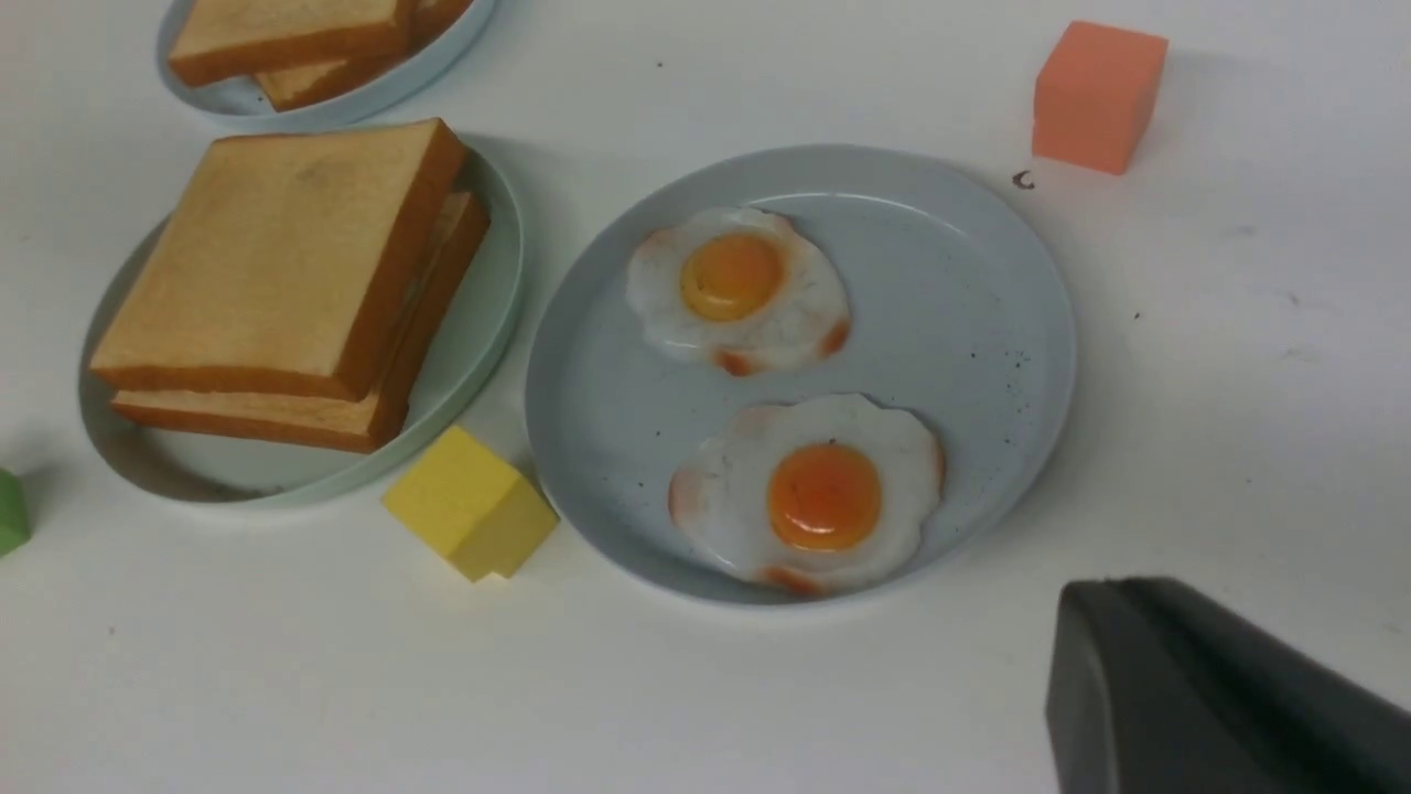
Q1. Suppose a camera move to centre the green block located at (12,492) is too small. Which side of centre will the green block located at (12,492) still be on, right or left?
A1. Left.

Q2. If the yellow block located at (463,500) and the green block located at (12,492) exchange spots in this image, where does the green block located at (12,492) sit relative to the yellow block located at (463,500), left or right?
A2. Right.

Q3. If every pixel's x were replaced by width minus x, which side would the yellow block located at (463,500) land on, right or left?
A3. Right.

